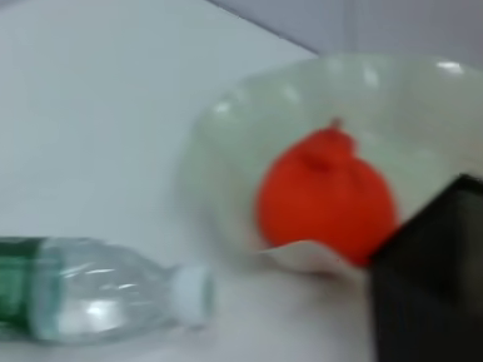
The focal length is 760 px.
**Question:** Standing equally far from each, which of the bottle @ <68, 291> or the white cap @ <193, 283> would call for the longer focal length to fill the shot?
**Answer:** the white cap

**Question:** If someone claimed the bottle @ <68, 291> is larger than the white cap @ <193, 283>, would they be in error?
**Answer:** no

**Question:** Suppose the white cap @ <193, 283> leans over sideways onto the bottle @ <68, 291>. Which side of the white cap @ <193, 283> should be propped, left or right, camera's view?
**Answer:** left

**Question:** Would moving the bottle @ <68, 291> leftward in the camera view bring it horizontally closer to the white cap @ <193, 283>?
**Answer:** no

